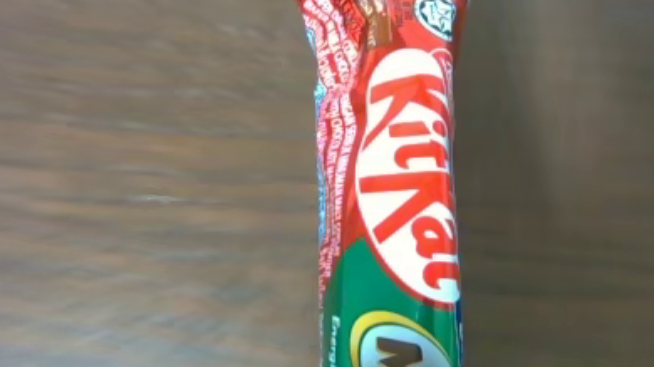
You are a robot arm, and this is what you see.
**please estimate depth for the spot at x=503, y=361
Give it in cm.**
The spot at x=503, y=361 sits about 12.4cm away.

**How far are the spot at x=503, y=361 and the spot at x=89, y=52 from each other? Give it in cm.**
approx 13.1cm

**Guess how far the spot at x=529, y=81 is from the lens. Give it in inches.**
5.5in or so.

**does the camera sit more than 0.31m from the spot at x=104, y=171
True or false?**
false

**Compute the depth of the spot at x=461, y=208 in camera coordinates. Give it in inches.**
About 5.2in.

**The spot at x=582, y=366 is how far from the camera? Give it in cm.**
The depth is 12.2cm.

